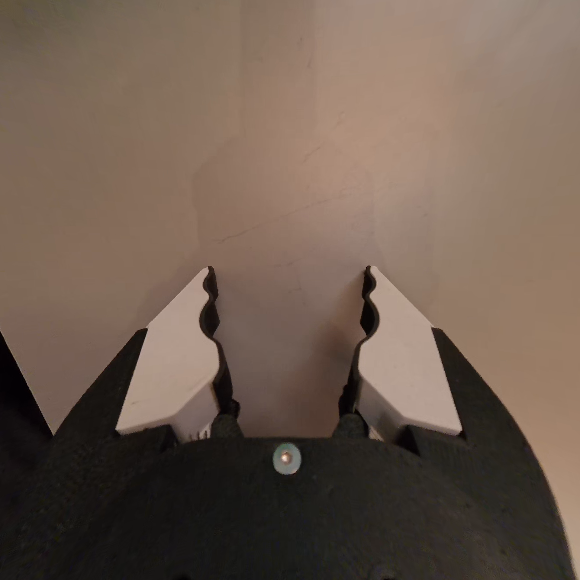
Estimate the depth separation of the spot at pixel (x=480, y=267) relative to the spot at pixel (x=383, y=298).

48 mm

At what distance from the camera does the spot at pixel (x=146, y=181) appear?

155 mm

depth from camera for the spot at pixel (x=69, y=208)

154 mm

camera to the spot at pixel (x=96, y=64) distance pls

159 mm

For this image, determine the depth of the spot at pixel (x=301, y=46).

159 mm

What distance is the spot at pixel (x=267, y=19) from the camera at?

159 mm

